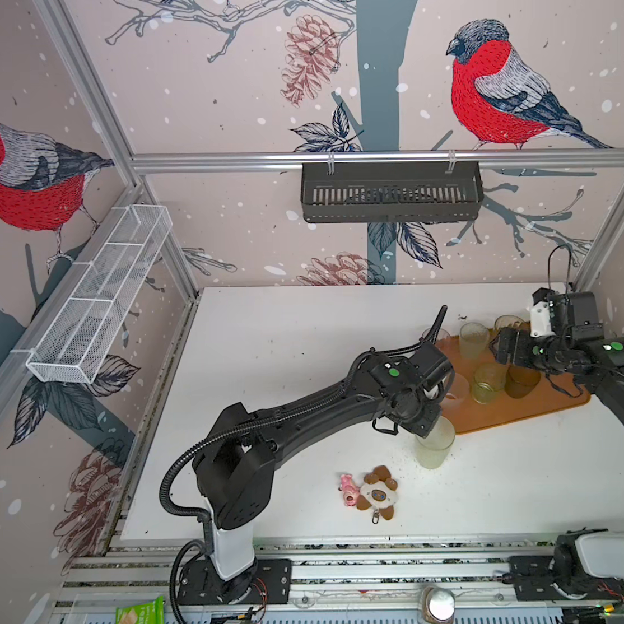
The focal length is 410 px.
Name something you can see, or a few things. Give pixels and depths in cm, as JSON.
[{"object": "pale green textured glass", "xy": [473, 336], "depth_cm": 105.8}, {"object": "bright green clear glass", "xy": [488, 382], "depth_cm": 99.9}, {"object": "pink small toy", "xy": [350, 491], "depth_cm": 81.4}, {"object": "brown flower plush keychain", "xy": [378, 489], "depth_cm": 82.2}]
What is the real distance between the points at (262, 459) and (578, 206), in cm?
102.2
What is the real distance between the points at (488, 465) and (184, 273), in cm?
97.6
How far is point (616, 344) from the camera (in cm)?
56.0
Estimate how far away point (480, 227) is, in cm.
112.2
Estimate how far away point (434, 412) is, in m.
0.727
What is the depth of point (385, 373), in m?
0.591
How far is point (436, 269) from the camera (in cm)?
123.0
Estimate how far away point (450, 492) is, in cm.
85.1
